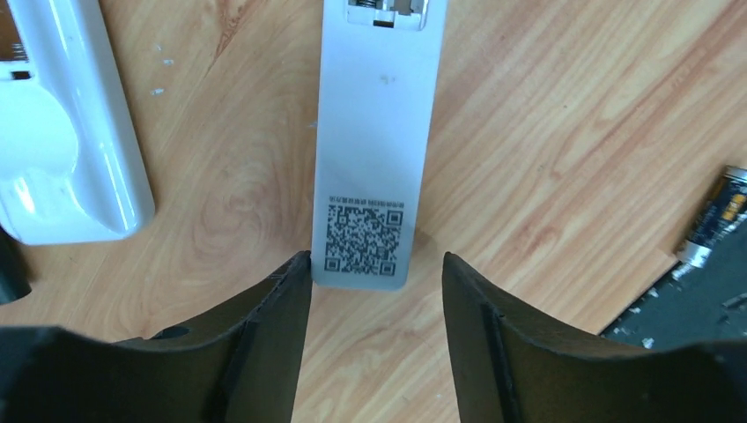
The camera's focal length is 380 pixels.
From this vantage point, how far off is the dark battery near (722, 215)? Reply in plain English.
151mm, roughly.
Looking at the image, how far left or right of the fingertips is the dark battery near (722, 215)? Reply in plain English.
Estimate: 139mm to the right.
